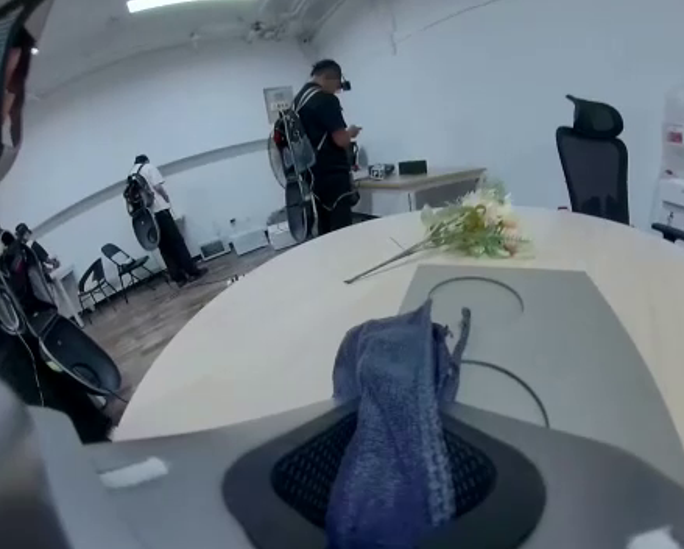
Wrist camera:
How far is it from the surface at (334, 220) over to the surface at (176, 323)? 1.69 m.
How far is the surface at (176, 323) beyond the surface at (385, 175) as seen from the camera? 0.33 m.
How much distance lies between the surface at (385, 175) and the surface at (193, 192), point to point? 2.96 m.
